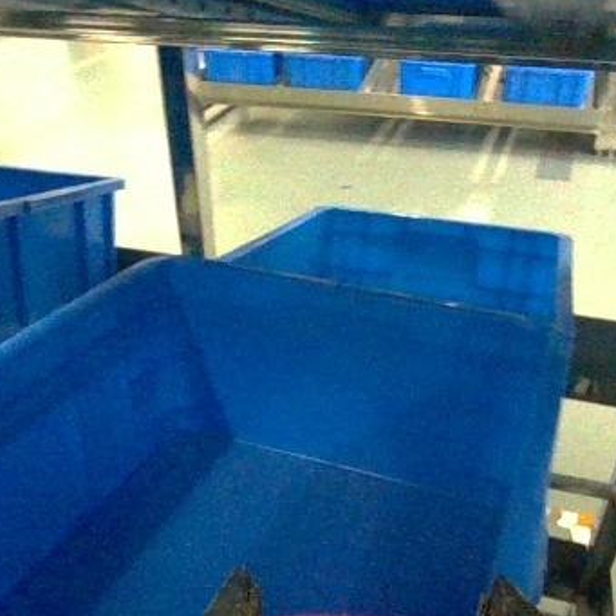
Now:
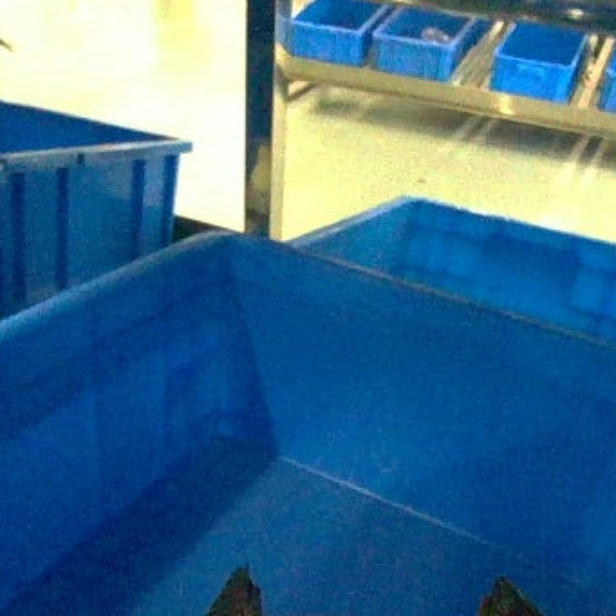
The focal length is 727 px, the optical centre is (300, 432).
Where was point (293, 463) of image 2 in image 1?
[245, 442]
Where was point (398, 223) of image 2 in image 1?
[316, 231]
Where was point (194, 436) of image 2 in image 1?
[159, 431]
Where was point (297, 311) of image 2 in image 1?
[231, 315]
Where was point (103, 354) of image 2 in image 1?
[77, 367]
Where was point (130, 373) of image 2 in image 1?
[100, 380]
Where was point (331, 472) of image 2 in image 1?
[279, 447]
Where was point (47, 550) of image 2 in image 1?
[50, 533]
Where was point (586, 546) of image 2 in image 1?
[490, 476]
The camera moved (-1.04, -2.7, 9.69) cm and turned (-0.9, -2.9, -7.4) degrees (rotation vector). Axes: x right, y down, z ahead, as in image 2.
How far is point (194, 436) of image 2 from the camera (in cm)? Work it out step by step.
Match in image 1: (159, 431)
Lens distortion: small
Without the rotation = (159, 431) rotated by (0.9, 2.9, 7.4) degrees = (199, 404)
Parallax in y = 404 − 436 = -32 px
Pixels from centre = 404 − 432 = -28 px
Depth = (focal length × move down − pixels from centre × move ahead) / parallax = (727 × (-2.7) − (-28) × 9.69) / (-32) = (-1962.9 − (-271.32)) / (-32) = -1691.58 / (-32) = 52.9 cm
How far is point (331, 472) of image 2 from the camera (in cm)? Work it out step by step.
Match in image 1: (279, 447)
Lens distortion: small
Without the rotation = (279, 447) rotated by (0.9, 2.9, 7.4) degrees = (315, 435)
Parallax in y = 435 − 472 = -37 px
Pixels from centre = 435 − 432 = 3 px
Depth = (focal length × move down − pixels from centre × move ahead) / parallax = (727 × (-2.7) − 3 × 9.69) / (-37) = (-1962.9 − 29.07) / (-37) = -1991.97 / (-37) = 53.8 cm
